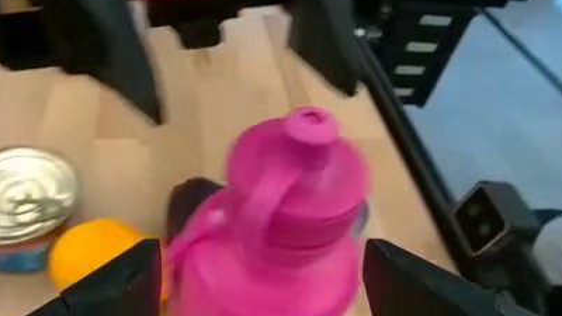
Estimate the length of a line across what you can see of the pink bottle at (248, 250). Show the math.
Actual span ~ 6.9 cm
Edges: (193, 215), (343, 311)
Span in the image = sqrt((343 - 193)**2 + (311 - 215)**2) = 178 px
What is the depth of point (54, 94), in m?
0.450
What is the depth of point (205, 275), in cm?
17.5
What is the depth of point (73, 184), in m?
0.324
